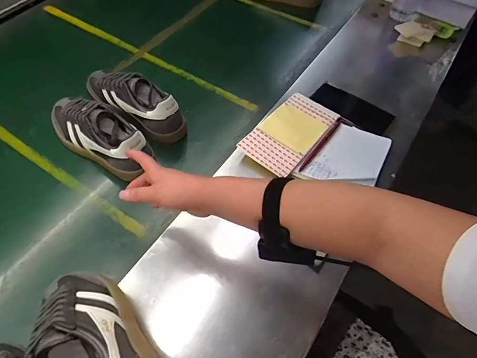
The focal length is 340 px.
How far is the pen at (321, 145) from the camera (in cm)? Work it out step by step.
Edges: (342, 118), (296, 172)
True size across the view ≈ 12.9 cm
Size in the image = sqrt((342 - 296)^2 + (172 - 118)^2) = 71 px
Depth = focal length * true size / size in the image = 340 * 12.9 / 71 = 61.8 cm
